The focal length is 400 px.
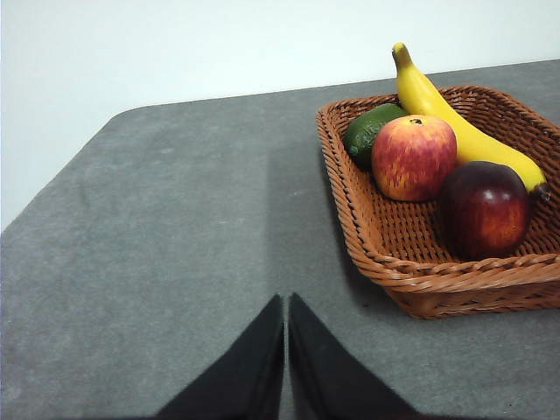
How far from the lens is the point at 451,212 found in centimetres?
27.4

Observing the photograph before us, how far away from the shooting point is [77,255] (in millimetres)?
354

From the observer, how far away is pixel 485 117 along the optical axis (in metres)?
0.42

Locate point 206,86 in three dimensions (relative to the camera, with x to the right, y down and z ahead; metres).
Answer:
(-0.139, -0.218, 0.696)

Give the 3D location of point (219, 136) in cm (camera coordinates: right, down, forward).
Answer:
(-9.6, -10.4, 56.2)

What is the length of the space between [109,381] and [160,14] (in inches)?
22.68

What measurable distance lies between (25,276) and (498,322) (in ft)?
1.19

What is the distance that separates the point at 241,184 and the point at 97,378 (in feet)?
0.80

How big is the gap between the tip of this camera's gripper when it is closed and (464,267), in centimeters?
12.2

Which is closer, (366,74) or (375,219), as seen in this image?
(375,219)

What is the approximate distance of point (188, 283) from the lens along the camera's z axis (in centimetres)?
30.9

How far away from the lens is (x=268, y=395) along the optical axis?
3.51 inches

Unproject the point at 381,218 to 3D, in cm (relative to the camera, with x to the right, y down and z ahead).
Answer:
(8.0, 0.7, 33.6)

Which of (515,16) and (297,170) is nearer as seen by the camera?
(297,170)

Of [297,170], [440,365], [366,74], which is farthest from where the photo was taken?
[366,74]

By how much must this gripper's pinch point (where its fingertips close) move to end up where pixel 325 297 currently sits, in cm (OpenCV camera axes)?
(2.6, 3.2, 15.9)

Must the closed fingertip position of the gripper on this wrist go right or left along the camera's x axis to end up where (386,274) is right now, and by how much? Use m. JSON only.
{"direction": "right", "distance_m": 0.052}

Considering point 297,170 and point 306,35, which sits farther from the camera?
point 306,35

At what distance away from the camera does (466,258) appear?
277 millimetres

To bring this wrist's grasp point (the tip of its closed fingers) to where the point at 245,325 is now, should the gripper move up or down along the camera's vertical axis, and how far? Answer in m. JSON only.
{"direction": "down", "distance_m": 0.048}

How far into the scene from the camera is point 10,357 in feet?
0.87

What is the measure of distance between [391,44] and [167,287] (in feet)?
1.89

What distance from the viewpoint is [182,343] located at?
0.857ft

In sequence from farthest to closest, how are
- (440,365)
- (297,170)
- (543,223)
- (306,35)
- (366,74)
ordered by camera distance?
1. (366,74)
2. (306,35)
3. (297,170)
4. (543,223)
5. (440,365)

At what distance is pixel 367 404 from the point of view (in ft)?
0.23

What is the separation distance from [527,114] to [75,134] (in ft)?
2.31
